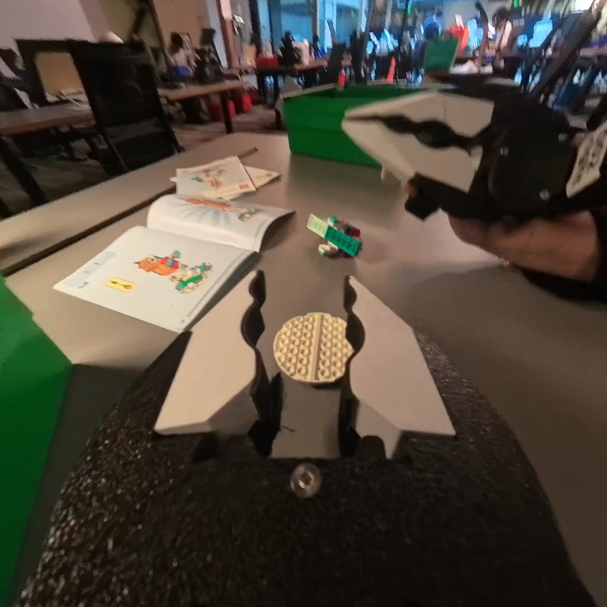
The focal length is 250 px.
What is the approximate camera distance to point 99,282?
0.27 m

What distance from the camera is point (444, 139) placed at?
0.622 feet

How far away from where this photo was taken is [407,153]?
0.18 meters

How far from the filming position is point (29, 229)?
0.36 metres

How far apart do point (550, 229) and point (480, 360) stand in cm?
13.3

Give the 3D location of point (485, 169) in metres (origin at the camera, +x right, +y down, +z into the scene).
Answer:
(0.131, -0.096, 0.183)

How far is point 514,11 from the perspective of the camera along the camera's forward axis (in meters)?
3.80

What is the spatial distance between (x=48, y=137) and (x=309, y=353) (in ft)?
9.08

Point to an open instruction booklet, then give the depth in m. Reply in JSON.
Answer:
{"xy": [157, 272], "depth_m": 0.268}

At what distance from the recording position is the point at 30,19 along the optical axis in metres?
4.27

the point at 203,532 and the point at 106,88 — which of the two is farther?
the point at 106,88

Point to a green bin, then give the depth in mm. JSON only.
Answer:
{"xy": [315, 131], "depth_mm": 515}

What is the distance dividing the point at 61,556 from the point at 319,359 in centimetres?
15.2

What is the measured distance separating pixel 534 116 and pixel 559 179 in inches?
1.84

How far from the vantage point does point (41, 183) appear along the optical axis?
2.74 m

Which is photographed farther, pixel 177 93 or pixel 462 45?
pixel 462 45

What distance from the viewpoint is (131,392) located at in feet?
0.23

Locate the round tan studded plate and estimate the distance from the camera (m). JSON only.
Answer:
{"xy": [313, 348], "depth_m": 0.192}

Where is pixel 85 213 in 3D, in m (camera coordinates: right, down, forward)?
(-0.339, -0.140, 0.396)

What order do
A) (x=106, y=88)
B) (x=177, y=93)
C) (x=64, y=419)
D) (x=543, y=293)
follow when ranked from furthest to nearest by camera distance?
1. (x=177, y=93)
2. (x=106, y=88)
3. (x=543, y=293)
4. (x=64, y=419)
